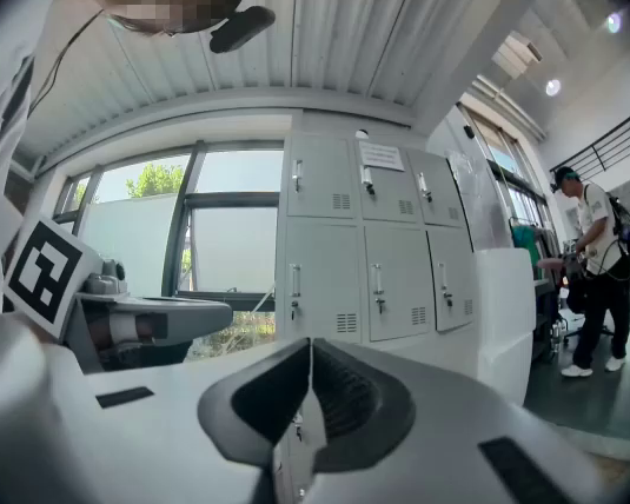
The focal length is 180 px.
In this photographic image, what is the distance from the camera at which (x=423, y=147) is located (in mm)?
1542

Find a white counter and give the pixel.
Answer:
[506,302]

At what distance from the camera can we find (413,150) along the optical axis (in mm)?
802

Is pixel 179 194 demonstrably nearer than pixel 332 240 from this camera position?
No

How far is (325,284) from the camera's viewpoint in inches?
23.13

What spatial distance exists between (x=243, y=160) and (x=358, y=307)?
1687 mm

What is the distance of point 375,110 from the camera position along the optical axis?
140.4 cm

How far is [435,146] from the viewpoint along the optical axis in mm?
1587

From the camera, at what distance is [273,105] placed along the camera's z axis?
1321mm

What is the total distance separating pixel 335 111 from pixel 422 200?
53.63 inches

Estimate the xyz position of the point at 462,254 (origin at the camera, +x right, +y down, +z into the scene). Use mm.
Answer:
(680, 16, 684)

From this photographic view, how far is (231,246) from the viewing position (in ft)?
4.513

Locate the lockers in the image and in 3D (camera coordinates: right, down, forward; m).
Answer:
[365,254], at (0.183, 0.011, 0.628)

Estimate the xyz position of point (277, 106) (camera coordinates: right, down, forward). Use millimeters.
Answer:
(-346, -1335, 1336)

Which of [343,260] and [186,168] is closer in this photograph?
[343,260]

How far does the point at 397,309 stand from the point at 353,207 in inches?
16.27

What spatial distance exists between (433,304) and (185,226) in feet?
5.875

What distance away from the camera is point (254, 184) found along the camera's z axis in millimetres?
1498

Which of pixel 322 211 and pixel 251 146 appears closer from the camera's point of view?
pixel 322 211
